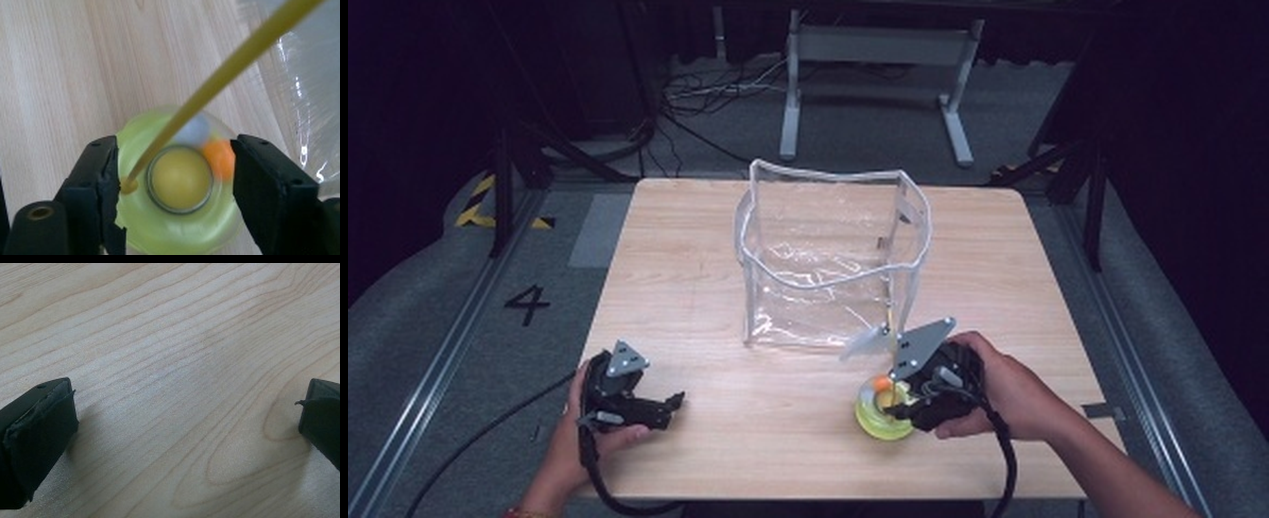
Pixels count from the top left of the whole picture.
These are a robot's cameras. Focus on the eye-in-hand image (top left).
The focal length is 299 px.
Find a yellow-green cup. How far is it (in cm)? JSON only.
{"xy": [179, 202], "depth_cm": 15.4}
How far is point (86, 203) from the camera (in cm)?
7.6
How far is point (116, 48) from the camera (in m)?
0.224
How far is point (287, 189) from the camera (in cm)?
7.5
